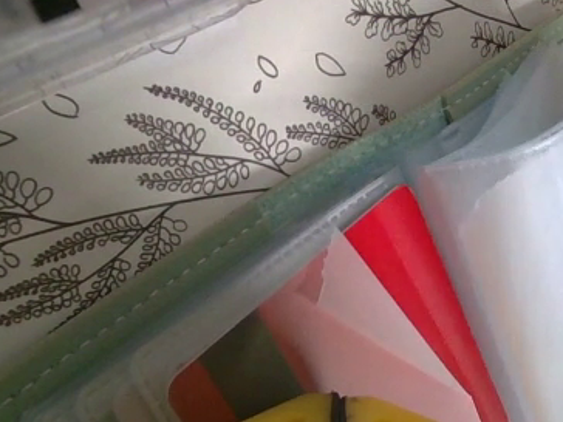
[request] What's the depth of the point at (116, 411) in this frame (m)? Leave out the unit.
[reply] 0.085
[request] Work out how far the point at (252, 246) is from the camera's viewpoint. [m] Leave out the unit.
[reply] 0.105
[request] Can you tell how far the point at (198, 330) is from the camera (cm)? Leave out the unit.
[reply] 8.7
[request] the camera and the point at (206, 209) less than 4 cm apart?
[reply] No.
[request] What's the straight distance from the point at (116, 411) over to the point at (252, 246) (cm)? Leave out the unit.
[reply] 3.5
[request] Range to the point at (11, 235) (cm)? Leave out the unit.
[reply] 8.6
